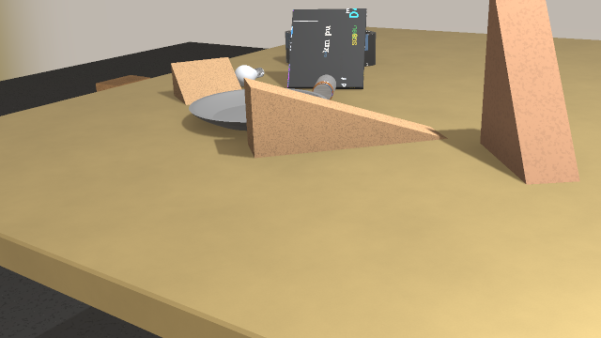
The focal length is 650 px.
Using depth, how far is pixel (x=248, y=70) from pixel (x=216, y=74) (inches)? around 2.0 inches
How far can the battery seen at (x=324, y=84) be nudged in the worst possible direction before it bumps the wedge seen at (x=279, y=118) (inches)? around 5.3 inches
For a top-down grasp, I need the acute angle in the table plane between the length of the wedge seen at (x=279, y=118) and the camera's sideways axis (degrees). around 12°
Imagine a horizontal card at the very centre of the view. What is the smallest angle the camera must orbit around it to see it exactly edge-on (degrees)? around 20°
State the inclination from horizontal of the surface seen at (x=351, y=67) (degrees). around 56°
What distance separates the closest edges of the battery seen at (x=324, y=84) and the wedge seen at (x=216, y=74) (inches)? around 3.7 inches
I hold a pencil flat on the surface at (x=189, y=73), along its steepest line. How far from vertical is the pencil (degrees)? around 54°
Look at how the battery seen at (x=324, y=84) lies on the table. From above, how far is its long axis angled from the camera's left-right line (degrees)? around 82°
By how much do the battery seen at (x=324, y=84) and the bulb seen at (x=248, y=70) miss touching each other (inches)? around 4.0 inches
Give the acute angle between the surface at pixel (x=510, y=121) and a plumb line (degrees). around 0°
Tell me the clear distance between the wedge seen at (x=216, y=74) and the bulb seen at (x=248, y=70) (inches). around 0.3 inches
